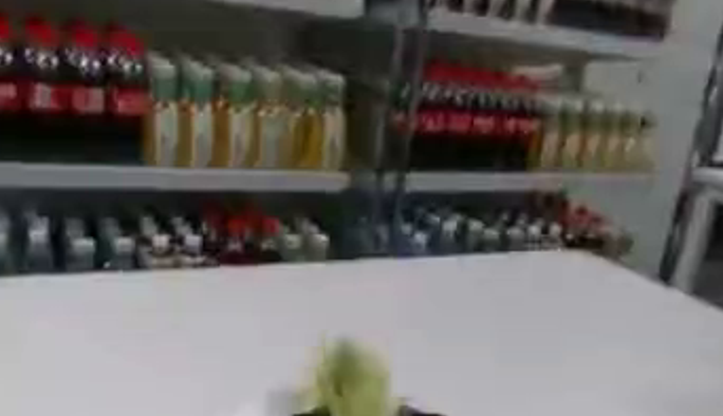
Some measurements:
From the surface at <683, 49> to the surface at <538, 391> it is 2.34 m.
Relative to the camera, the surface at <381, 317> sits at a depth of 0.59 m.
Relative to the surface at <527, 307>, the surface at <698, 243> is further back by 1.22 m.
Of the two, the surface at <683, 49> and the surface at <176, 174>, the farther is the surface at <683, 49>.
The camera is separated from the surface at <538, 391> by 0.50 m.
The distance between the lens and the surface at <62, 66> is 1.22 m.
